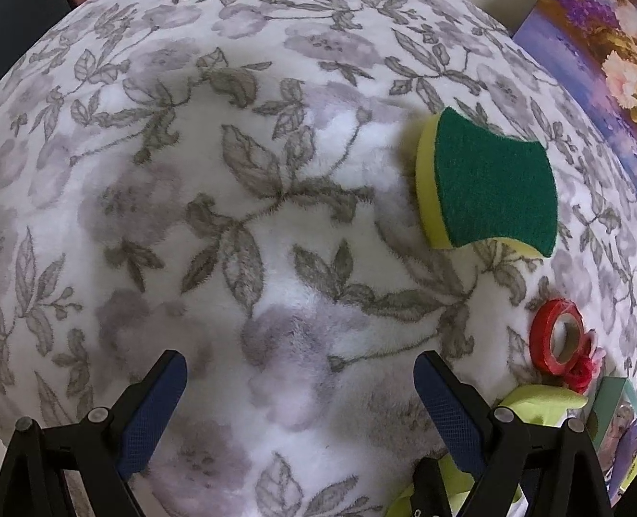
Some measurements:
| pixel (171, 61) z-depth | 6.5 in |
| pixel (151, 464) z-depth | 4.5 in |
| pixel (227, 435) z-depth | 4.9 in |
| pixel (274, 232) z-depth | 5.9 in |
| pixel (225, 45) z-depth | 6.9 in |
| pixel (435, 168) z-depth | 5.3 in |
